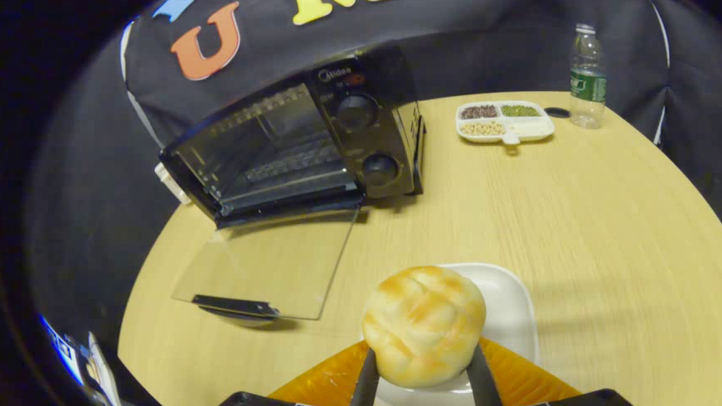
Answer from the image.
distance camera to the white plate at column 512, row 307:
7 in
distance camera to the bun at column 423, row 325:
4 in
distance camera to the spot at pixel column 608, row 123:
12 in
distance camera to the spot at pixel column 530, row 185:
10 in
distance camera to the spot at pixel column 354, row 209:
12 in
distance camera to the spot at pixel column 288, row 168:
16 in
